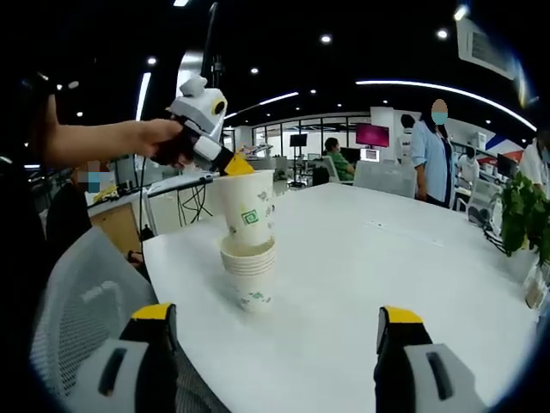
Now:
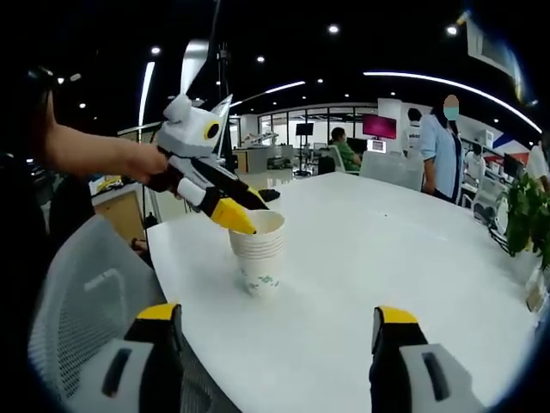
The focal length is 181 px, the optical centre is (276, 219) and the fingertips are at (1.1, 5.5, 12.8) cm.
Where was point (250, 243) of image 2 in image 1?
[241, 260]
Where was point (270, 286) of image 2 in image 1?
[261, 302]
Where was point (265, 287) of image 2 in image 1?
[257, 303]
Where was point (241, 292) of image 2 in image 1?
[234, 306]
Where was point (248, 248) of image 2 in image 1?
[239, 265]
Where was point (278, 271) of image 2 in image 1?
[271, 284]
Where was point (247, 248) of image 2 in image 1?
[238, 265]
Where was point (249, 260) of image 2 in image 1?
[240, 276]
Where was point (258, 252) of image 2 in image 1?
[249, 269]
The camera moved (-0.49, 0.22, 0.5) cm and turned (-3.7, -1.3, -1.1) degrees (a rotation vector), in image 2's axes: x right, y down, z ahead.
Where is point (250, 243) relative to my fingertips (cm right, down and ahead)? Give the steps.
Match in image 1: (241, 260)
Lens distortion: small
Without the rotation = (241, 260) rotated by (3.7, 1.3, 1.1) degrees = (245, 247)
Parallax in x = 245 − 250 = -5 px, too small to triangulate
Depth by eye ≈ 19.4 cm
Right of the camera = (x − centre x) × depth / focal length = (250 − 276) × 19.4 / 181 = -2.8 cm
Down from the camera = (y − centre y) × depth / focal length = (243 − 219) × 19.4 / 181 = 2.6 cm
From the fingertips = (right, down, depth) − fingertips = (-2.8, 2.6, 19.4) − (1.1, 5.5, 12.8) = (-3.9, -2.9, 6.6) cm
Between the fingers? no
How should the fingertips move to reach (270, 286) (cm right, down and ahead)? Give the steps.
Match in image 1: (261, 302)
Lens distortion: small
Without the rotation = (261, 302) rotated by (3.7, 1.3, 1.1) degrees = (264, 288)
Parallax in x = 264 − 270 = -6 px, too small to triangulate
Depth by eye ≈ 23.8 cm
Right of the camera ≈ -0.8 cm
Down from the camera ≈ 9.3 cm
From the fingertips = (right, down, depth) − fingertips = (-0.8, 9.3, 23.8) − (1.1, 5.5, 12.8) = (-1.9, 3.8, 11.0) cm
Between the fingers? no
